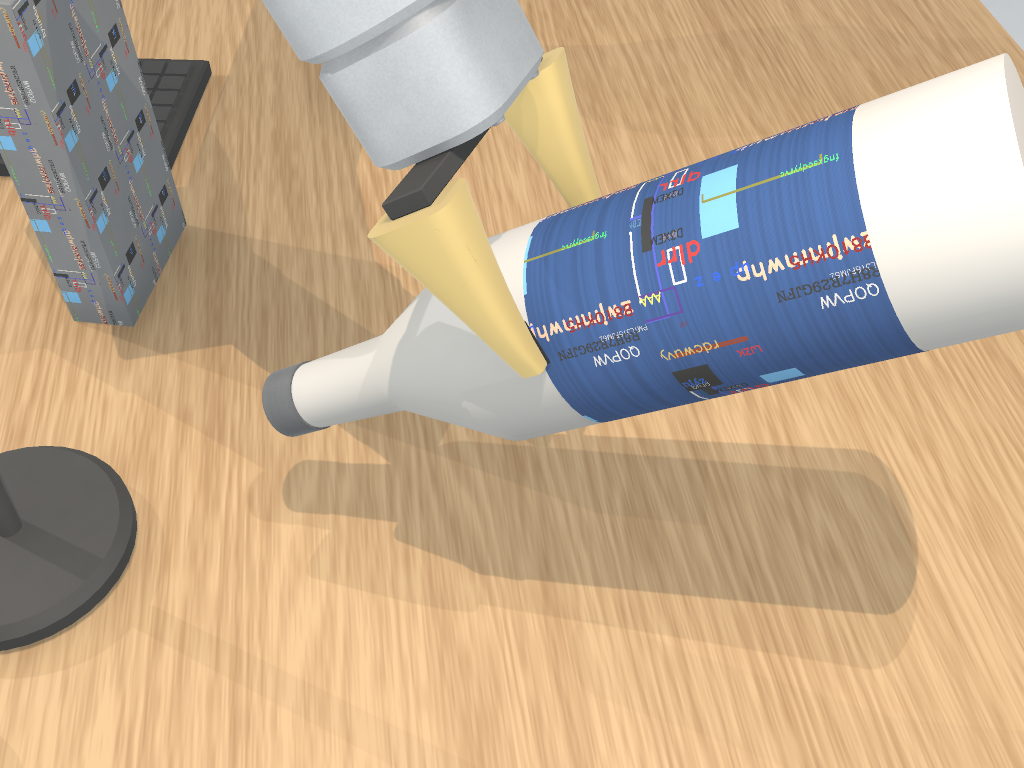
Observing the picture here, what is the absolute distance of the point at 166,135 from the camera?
713 mm

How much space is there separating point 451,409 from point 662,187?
110 mm

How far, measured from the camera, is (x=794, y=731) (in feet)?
1.490

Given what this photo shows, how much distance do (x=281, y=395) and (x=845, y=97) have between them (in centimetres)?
52.7

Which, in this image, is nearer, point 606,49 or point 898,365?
point 898,365

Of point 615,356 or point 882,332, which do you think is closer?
point 882,332

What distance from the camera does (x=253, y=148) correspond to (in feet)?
2.385

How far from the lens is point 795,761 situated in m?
0.445

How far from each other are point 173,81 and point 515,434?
19.93 inches

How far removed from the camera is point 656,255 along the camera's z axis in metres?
0.315

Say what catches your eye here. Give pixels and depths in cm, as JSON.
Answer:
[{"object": "bottle", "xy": [725, 275], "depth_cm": 30.3}]

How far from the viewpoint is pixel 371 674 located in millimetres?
470

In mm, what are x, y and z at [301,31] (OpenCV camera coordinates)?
(-60, -101, 299)

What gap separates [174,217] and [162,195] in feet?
0.075

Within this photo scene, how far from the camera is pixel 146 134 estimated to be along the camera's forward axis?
602mm

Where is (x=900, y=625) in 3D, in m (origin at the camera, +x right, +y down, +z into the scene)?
(0.182, 0.113, 0.488)

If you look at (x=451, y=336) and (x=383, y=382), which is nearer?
(x=451, y=336)

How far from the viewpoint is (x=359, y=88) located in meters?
0.306
